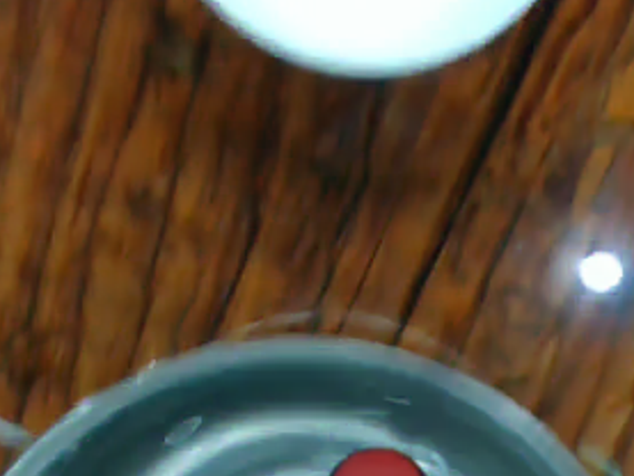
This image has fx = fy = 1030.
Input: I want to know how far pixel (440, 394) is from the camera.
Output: approx. 38.5 cm
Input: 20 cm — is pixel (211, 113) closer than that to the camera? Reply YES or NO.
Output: NO
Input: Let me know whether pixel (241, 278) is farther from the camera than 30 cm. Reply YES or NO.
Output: YES
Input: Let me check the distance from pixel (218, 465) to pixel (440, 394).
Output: approx. 10.2 cm
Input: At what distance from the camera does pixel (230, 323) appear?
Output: approx. 45.2 cm
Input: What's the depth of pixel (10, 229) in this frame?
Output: approx. 45.1 cm
